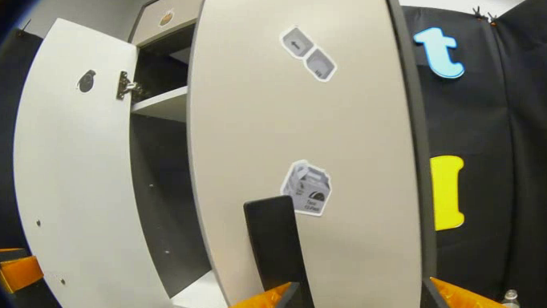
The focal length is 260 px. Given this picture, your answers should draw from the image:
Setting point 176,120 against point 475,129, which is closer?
point 176,120

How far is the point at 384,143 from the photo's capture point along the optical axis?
286 millimetres

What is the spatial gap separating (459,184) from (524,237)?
0.45 meters

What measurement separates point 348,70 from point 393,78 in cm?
6.9

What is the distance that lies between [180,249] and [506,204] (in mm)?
1245

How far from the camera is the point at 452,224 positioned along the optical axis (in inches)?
32.00

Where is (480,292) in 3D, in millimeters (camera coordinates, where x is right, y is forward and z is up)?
(919, 751, -761)

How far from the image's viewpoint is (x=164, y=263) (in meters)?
0.49

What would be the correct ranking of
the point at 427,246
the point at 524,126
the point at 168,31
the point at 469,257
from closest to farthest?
the point at 427,246
the point at 168,31
the point at 524,126
the point at 469,257

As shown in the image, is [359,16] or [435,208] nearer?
[359,16]

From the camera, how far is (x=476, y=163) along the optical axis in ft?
2.64

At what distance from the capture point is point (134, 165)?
470mm

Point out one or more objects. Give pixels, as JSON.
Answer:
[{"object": "box-shaped sticker", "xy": [306, 187]}]

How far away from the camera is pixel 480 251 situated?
0.78 meters

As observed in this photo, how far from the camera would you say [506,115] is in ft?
2.51

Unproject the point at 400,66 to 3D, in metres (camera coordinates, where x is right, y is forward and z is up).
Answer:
(0.163, 0.300, 0.139)

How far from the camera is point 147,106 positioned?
1.532 feet

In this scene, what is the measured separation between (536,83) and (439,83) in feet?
1.42
